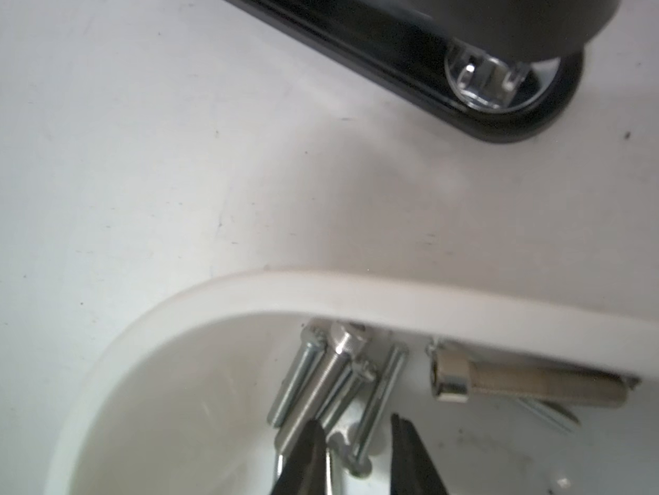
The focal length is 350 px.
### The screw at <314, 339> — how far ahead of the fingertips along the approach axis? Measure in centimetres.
About 2.3 cm

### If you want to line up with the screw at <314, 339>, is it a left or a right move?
Left

